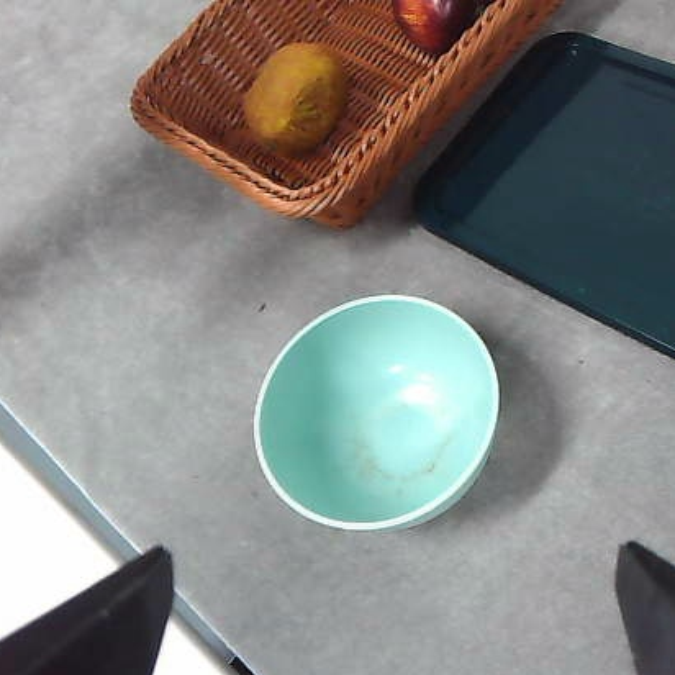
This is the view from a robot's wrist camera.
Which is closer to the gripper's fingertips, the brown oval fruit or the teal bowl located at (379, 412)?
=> The teal bowl
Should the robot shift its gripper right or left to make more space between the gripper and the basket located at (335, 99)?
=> Right
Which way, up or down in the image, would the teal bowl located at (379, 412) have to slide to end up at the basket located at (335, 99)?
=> Up
